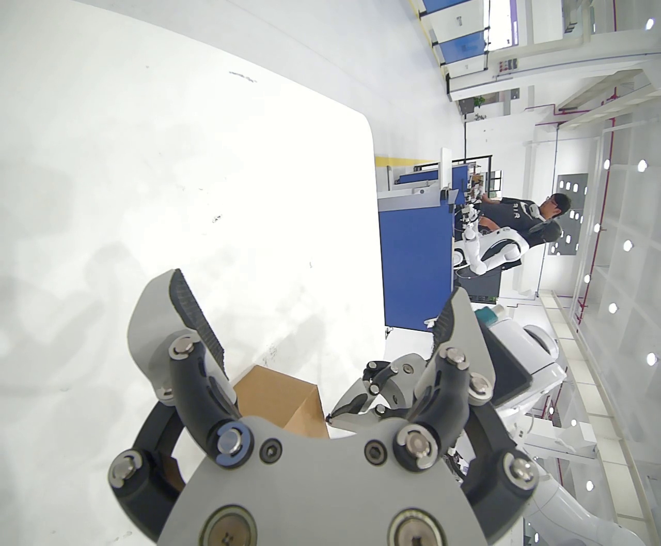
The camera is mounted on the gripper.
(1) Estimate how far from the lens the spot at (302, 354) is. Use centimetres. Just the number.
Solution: 35.3
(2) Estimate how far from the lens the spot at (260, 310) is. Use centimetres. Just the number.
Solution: 27.9
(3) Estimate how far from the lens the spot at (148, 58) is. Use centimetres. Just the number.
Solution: 16.5
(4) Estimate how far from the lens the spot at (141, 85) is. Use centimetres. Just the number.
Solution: 16.4
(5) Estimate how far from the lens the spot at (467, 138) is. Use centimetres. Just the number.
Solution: 610.2
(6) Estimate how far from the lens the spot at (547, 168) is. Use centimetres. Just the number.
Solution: 559.1
